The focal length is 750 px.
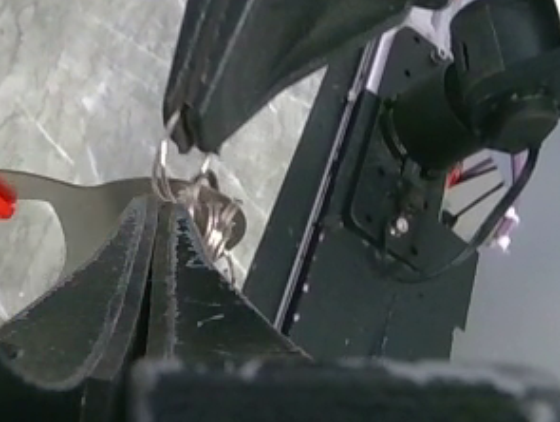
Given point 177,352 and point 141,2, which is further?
point 141,2

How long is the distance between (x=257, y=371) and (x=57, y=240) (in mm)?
360

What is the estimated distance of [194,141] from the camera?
158 millimetres

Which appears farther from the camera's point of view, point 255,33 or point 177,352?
point 255,33

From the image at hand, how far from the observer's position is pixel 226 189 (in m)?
0.452

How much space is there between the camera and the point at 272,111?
496 mm

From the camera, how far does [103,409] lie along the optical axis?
0.044 metres

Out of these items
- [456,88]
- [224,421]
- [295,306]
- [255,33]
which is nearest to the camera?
[224,421]

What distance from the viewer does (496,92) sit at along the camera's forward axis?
44.4 centimetres

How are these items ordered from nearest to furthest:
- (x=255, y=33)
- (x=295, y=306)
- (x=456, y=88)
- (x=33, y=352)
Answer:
(x=33, y=352) → (x=255, y=33) → (x=295, y=306) → (x=456, y=88)

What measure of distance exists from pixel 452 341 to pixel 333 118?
6.57 inches

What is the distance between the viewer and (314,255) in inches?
18.55

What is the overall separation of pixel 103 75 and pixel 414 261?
23.6 cm

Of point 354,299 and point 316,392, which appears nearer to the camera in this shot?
point 316,392

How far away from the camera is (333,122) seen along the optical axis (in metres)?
0.527

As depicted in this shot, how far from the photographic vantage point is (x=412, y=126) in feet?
1.716

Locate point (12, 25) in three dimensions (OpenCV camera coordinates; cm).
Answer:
(-15.2, -10.5, 40.1)

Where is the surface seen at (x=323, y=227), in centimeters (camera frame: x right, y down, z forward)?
(2.7, 0.9, 48.4)

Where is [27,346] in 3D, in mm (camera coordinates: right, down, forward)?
(-26, 14, 76)

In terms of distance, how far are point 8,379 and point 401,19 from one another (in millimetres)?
174

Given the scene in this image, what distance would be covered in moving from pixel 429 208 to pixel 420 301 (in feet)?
0.219

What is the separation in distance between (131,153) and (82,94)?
0.145 ft

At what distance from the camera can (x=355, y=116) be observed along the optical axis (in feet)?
1.760
